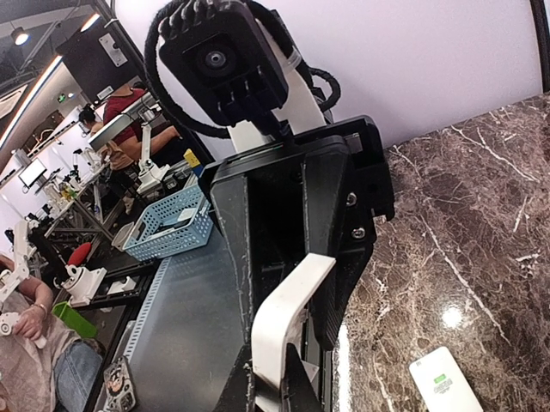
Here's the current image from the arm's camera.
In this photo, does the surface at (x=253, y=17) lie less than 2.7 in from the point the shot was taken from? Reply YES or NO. NO
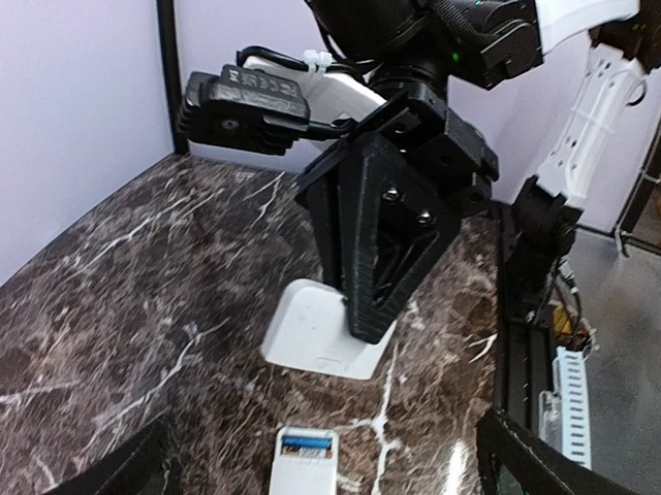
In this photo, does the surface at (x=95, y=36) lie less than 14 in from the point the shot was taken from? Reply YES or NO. NO
